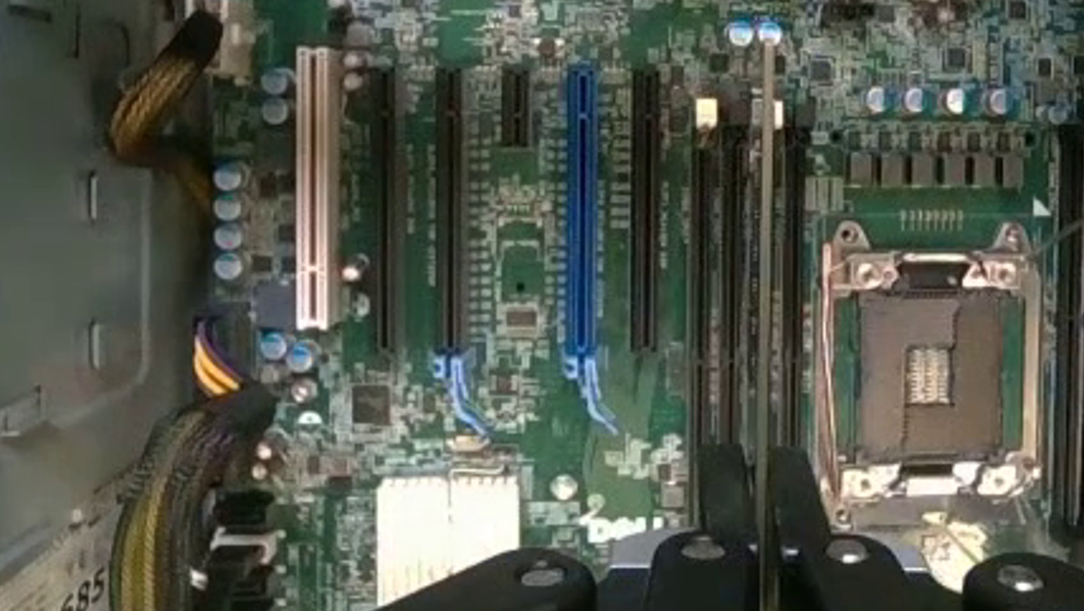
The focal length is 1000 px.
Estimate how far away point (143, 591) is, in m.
0.234
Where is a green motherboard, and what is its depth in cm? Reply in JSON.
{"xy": [935, 72], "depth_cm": 33.2}
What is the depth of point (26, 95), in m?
0.224
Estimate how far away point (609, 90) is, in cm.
32.3
